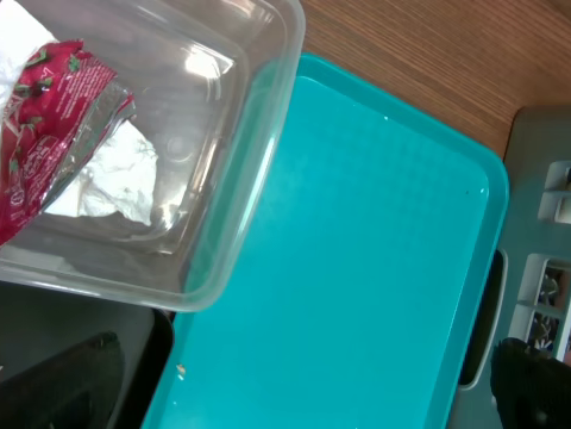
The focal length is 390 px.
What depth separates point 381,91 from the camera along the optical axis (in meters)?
0.342

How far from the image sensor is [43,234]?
26.9 cm

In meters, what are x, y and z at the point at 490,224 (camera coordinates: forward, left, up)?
(0.405, -0.223, -0.011)

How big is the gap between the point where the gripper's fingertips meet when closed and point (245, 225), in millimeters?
125

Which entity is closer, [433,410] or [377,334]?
[377,334]

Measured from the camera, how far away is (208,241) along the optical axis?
258 mm

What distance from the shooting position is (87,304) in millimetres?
285

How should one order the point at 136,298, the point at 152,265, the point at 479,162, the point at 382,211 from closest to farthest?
the point at 136,298
the point at 152,265
the point at 382,211
the point at 479,162

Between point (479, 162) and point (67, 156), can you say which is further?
point (479, 162)

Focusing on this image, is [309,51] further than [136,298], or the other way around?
[309,51]

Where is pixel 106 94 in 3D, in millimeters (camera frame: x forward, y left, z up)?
(239, 107, 72)

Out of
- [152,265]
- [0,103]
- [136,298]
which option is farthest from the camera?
[152,265]

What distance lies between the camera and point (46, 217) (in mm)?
268

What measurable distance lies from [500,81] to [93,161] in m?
0.411

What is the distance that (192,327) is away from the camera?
312 mm

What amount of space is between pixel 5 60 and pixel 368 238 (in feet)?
0.975

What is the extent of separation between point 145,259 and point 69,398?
22.7 cm

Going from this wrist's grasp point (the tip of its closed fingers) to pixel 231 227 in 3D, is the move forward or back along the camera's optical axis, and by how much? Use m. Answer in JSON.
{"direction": "forward", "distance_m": 0.125}

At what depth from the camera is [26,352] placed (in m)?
0.275

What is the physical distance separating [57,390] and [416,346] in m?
0.382

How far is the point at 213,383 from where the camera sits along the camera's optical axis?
12.65 inches

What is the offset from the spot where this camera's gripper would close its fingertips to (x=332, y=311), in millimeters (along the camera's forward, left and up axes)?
(261, -39, -56)

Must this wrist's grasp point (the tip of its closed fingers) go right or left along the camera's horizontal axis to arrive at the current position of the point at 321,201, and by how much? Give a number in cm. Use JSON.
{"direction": "right", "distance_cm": 2.8}

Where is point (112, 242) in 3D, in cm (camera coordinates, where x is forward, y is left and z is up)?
(28.5, 12.4, -2.0)

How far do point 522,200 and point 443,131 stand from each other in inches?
4.66

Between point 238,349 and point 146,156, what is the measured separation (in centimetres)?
17.2

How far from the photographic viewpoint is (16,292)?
0.270 metres
